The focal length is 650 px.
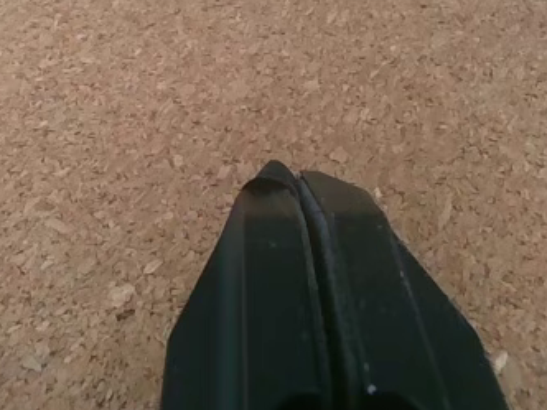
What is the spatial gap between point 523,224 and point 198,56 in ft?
0.255

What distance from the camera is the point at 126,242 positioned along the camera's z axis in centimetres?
11.3

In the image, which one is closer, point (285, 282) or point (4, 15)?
point (285, 282)

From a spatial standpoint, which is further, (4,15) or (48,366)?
(4,15)

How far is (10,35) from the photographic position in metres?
0.154

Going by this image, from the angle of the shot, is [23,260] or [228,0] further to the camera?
[228,0]

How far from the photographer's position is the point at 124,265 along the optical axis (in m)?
0.109

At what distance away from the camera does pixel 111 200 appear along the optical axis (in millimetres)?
119

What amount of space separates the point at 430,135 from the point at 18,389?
86mm

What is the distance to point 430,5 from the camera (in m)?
0.158

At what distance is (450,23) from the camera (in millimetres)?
153

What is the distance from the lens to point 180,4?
16.1 centimetres

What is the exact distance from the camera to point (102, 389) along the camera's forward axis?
96 mm

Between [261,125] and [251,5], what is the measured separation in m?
0.045

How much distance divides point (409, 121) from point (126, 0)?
81 mm

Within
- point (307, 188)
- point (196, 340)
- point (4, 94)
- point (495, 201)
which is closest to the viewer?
point (196, 340)

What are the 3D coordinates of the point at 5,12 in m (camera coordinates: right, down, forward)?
(-0.070, -0.050, 0.161)

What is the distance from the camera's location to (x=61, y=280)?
108mm

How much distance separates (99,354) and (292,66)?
7.6cm

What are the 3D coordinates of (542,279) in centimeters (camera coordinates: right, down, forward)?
(4.3, 1.2, 10.7)

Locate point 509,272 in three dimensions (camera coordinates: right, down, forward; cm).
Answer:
(3.8, 1.1, 10.8)

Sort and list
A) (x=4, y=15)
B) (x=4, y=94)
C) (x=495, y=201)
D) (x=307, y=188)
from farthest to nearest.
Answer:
(x=4, y=15) → (x=4, y=94) → (x=495, y=201) → (x=307, y=188)

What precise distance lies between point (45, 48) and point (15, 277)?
66 mm
